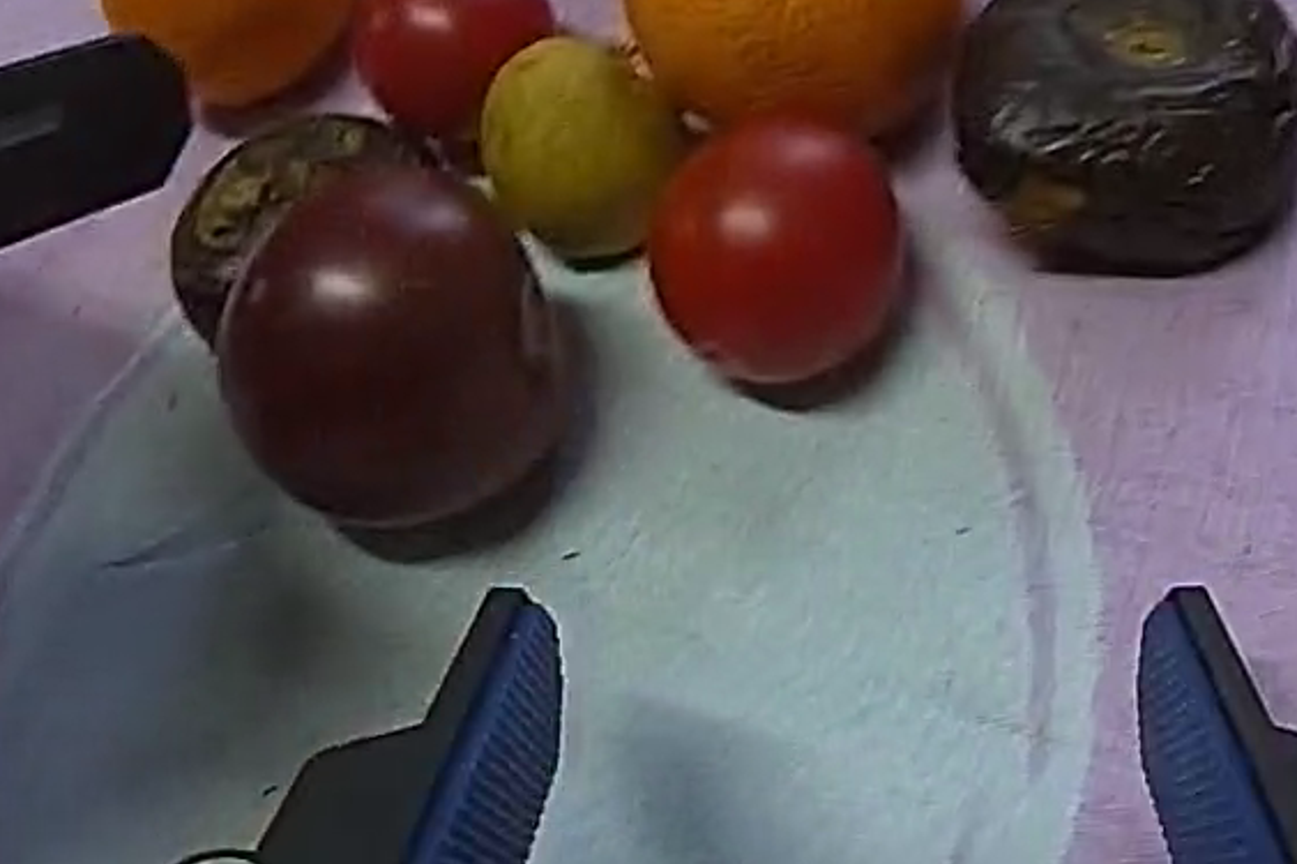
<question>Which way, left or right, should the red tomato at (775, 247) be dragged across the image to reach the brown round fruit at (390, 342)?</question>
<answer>left</answer>
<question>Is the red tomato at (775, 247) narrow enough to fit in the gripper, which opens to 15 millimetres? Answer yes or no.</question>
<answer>no</answer>
